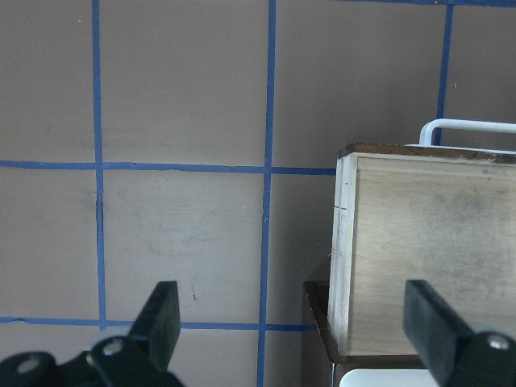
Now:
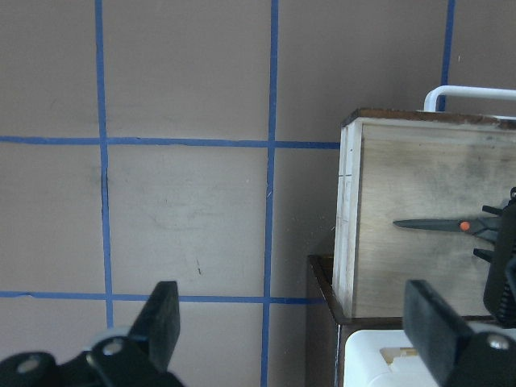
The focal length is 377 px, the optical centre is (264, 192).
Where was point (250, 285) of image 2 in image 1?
[245, 312]
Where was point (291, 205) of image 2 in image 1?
[287, 231]
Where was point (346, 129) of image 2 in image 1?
[341, 161]
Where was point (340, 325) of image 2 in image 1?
[334, 363]
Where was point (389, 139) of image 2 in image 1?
[384, 170]
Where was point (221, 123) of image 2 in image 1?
[217, 149]
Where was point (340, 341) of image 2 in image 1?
[334, 379]
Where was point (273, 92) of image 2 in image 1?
[270, 118]
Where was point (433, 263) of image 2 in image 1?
hidden
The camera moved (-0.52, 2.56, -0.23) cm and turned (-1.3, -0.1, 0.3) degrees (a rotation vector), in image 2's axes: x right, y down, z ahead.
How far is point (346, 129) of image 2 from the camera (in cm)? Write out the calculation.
Same point in image 1: (341, 161)
Lens distortion: small
Corrected for the turn = (341, 161) rotated by (1.3, 0.1, -0.3) degrees = (342, 152)
Disparity in y = 152 − 129 = 23 px
Pixels from centre = 152 − 192 = -40 px
Depth = (focal length × move down − pixels from centre × move ahead) / disparity = (377 × 2.56 − (-40) × (-0.23)) / 23 = (965.12 − 9.2) / 23 = 955.92 / 23 = 41.6 cm
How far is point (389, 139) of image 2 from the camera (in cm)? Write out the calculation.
Same point in image 1: (384, 170)
Lens distortion: small
Corrected for the turn = (384, 170) rotated by (1.3, 0.1, -0.3) degrees = (385, 161)
Disparity in y = 161 − 139 = 22 px
Pixels from centre = 161 − 192 = -31 px
Depth = (focal length × move down − pixels from centre × move ahead) / disparity = (377 × 2.56 − (-31) × (-0.23)) / 22 = (965.12 − 7.13) / 22 = 957.99 / 22 = 43.5 cm
